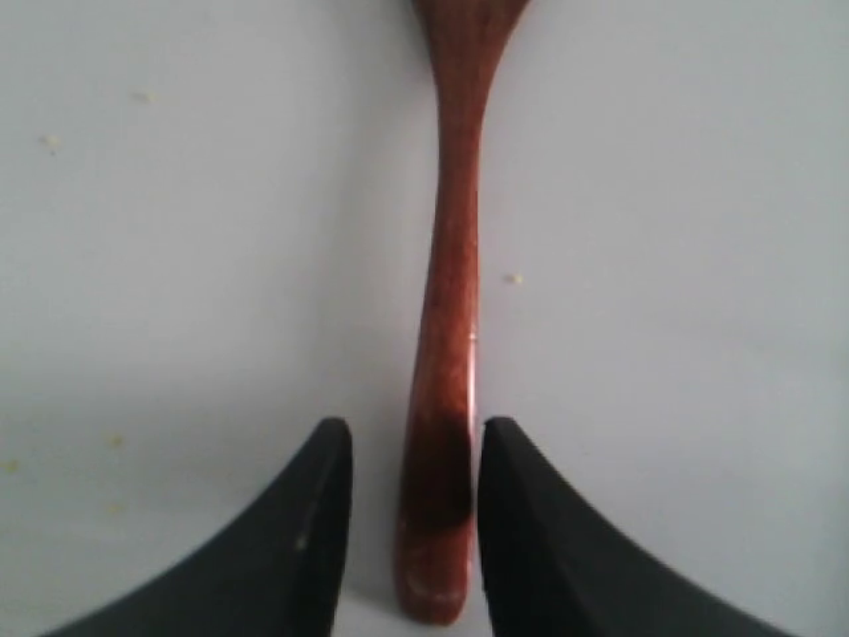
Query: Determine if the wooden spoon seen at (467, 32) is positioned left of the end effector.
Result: No
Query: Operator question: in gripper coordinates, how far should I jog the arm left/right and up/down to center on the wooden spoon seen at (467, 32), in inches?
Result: The alignment correction needed for the wooden spoon seen at (467, 32) in gripper coordinates is 0.4 inches right and 2.9 inches up.
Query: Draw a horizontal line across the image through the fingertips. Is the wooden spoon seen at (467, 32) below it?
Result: No.
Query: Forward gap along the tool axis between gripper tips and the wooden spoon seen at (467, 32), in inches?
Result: Projected onto the approach axis, the distance from the fingertips to the wooden spoon seen at (467, 32) comes to 2.1 inches.
